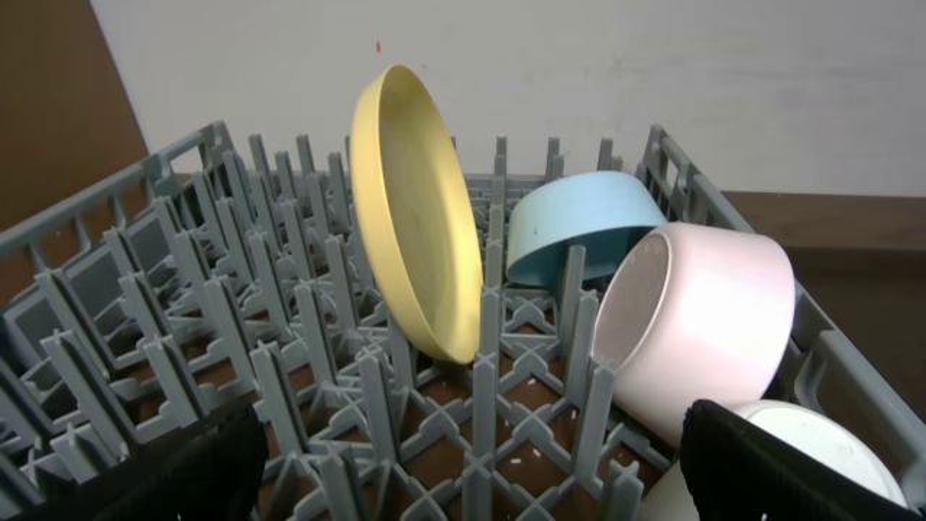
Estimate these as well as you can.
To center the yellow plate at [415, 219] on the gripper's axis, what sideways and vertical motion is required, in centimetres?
3.5 to the left; 4.5 down
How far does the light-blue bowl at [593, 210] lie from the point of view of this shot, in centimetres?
29.6
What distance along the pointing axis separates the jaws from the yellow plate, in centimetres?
23.4
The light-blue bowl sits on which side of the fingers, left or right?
right
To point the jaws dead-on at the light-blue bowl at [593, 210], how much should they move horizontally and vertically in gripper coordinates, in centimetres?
8.0 to the right; 3.0 down
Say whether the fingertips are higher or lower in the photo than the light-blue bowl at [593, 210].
lower
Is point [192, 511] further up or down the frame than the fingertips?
down
